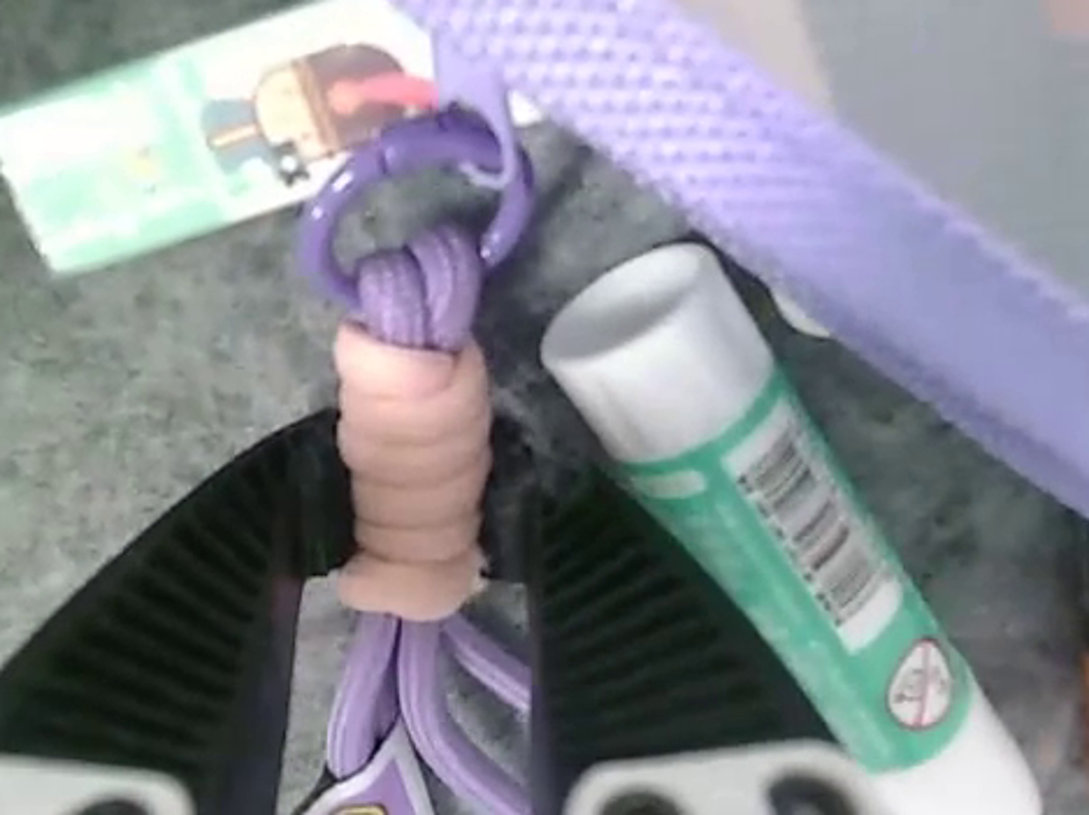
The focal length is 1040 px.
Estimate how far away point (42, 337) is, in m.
0.115
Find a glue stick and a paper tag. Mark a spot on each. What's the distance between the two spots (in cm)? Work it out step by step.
Glue stick: at (660, 356), depth: about 9.7 cm
Paper tag: at (149, 154), depth: about 9.3 cm
Gap across the image: about 4.9 cm
Depth gap = 9.7 - 9.3 = 0.4 cm
Distance = sqrt(gap across the image^2 + depth gap^2) = sqrt(4.9^2 + 0.4^2) = 4.9 cm
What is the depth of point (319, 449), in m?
0.110
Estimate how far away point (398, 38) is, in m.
0.090
